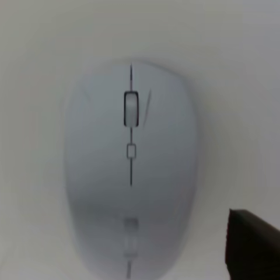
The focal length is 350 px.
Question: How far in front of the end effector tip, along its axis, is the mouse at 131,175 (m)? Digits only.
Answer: 0.050

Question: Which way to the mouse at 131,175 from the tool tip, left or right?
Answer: right

